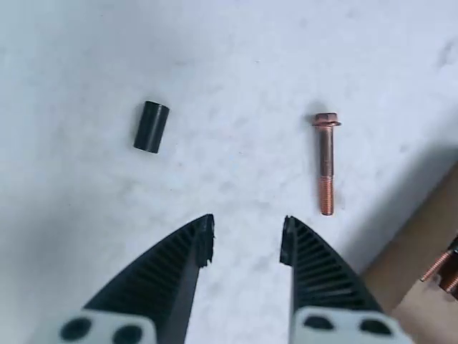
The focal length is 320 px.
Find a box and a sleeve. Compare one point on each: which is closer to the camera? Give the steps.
Box: at (422, 294), depth ≈ 23.8 cm
Sleeve: at (151, 127), depth ≈ 21.4 cm
Depths: 21.4 < 23.8
Closer to the camera: sleeve
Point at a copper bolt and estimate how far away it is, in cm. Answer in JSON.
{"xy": [327, 163], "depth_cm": 22.2}
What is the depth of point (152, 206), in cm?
23.3
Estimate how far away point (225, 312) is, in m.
0.242
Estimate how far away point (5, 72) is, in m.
0.221
